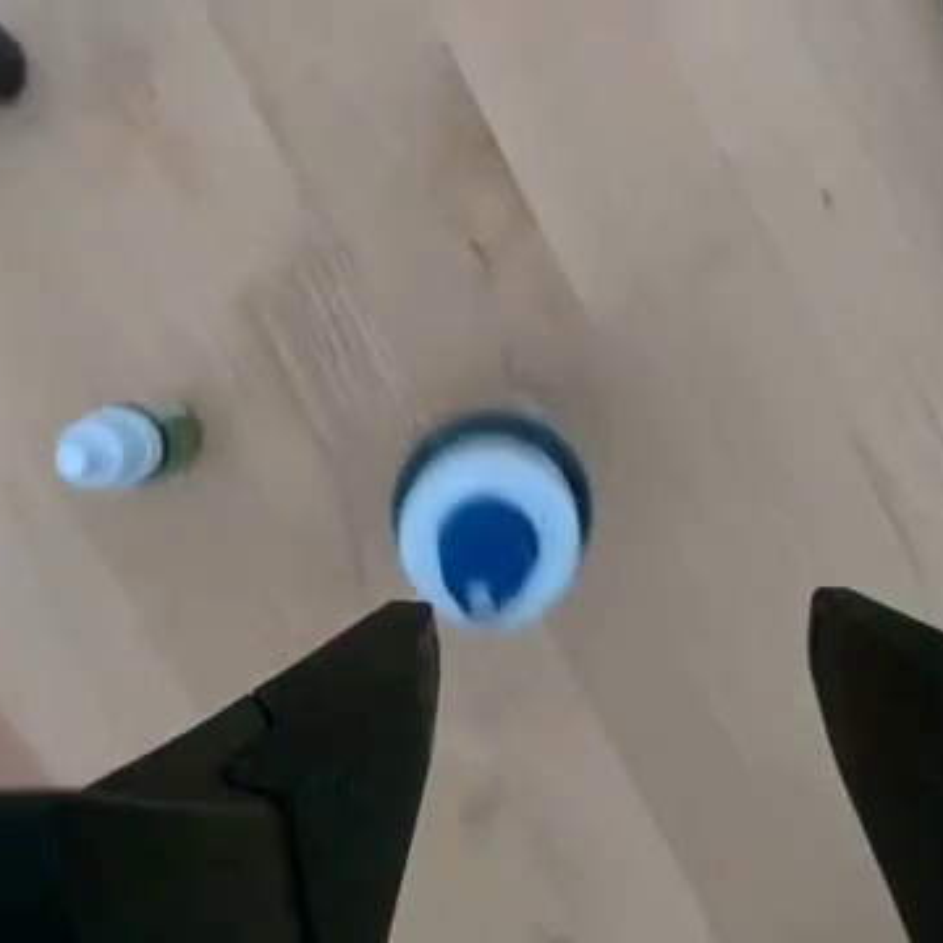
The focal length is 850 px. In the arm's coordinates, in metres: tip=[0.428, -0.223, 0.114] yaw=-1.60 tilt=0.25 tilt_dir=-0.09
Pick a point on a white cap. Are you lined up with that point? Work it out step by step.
White cap: at (108, 457)
Where the gripper would land: (574, 492)
Error right in the image ~ -0.101 m
Error up in the image ~ 0.014 m
Image right, in the arm's axes = (cos(yaw), sin(yaw)) = (cos(-1.60), sin(-1.60)) = (-0.029, -1.000)
Image up, in the arm's axes = (-sin(yaw), cos(yaw)) = (1.000, -0.029)
Move = error right * image right + error up * image up = -0.101 * (-0.029, -1.000) + 0.014 * (1.000, -0.029) = (0.017, 0.101) m
New position = tip + move = (0.428, -0.223) + (0.017, 0.101) = (0.445, -0.122) m
Distance to move = sqrt(0.017**2 + 0.101**2) = 0.102 m
Lined up (within 0.02 m)? 0.102 >= 0.02, so no
